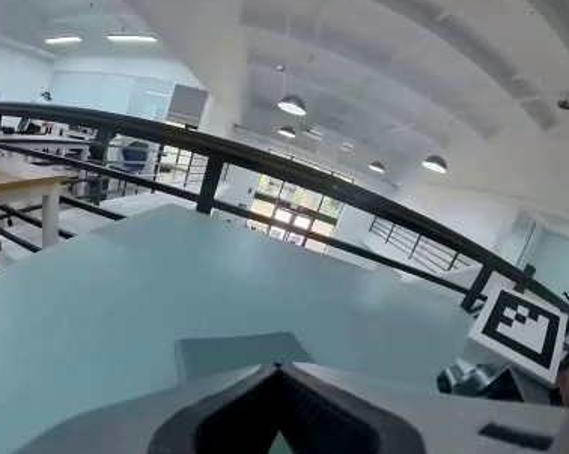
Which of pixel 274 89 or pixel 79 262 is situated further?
pixel 274 89

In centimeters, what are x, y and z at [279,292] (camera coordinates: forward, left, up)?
(42.3, 1.0, -12.5)

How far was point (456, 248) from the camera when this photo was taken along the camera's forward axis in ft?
3.05

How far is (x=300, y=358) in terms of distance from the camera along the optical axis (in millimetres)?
250

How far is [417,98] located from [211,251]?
17.393 ft

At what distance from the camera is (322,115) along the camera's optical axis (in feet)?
19.77

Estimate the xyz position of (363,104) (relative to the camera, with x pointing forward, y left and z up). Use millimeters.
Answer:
(4958, -1848, 2891)

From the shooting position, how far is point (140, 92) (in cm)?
434.0

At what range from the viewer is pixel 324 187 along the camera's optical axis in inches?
33.84

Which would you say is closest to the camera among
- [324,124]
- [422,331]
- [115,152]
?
[422,331]

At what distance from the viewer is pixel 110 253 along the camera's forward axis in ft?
1.08

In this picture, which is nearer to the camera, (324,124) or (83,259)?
(83,259)

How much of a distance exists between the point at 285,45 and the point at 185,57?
210.5 cm

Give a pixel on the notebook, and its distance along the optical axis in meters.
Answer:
(232, 355), 0.218 meters

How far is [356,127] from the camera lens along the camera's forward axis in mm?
5967

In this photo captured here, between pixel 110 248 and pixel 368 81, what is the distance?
529.1 cm

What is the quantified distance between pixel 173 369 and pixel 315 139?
7199 mm

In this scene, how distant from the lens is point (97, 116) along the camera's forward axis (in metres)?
0.73
